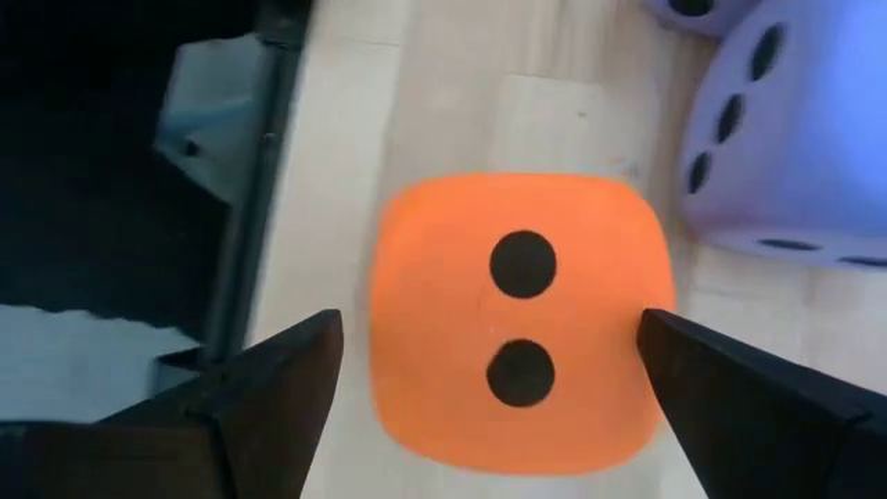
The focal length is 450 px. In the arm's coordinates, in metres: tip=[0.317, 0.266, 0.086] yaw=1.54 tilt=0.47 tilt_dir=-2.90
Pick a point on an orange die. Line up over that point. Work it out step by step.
Orange die: at (519, 372)
Spot straight below the gripper: (491, 326)
Gap right in the picture ≈ 0.006 m
Gap up in the picture ≈ -0.011 m
Picture right, in the arm's axes = (cos(yaw), sin(yaw)) = (cos(1.54), sin(1.54)) = (0.031, 1.000)
Picture up, in the arm's axes = (-sin(yaw), cos(yaw)) = (-1.000, 0.031)
Move = gap right * picture right + gap up * picture up = 0.006 * (0.031, 1.000) + (-0.011) * (-1.000, 0.031) = (0.011, 0.006) m
New position = tip + move = (0.317, 0.266) + (0.011, 0.006) = (0.328, 0.272) m
Length of the move = sqrt(0.011^2 + 0.006^2) = 0.013 m
Already lined up (within 0.02 m)? 0.013 < 0.02, so yes
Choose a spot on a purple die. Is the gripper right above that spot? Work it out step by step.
Purple die: at (780, 168)
Spot straight below the gripper: (491, 326)
Gap right in the picture ≈ 0.081 m
Gap up in the picture ≈ 0.044 m
Picture right, in the arm's axes = (cos(yaw), sin(yaw)) = (cos(1.54), sin(1.54)) = (0.031, 1.000)
Picture up, in the arm's axes = (-sin(yaw), cos(yaw)) = (-1.000, 0.031)
Move = gap right * picture right + gap up * picture up = 0.081 * (0.031, 1.000) + 0.044 * (-1.000, 0.031) = (-0.041, 0.082) m
New position = tip + move = (0.317, 0.266) + (-0.041, 0.082) = (0.276, 0.348) m
Length of the move = sqrt((-0.041)^2 + 0.082^2) = 0.092 m
Lined up (within 0.02 m)? 0.092 >= 0.02, so no
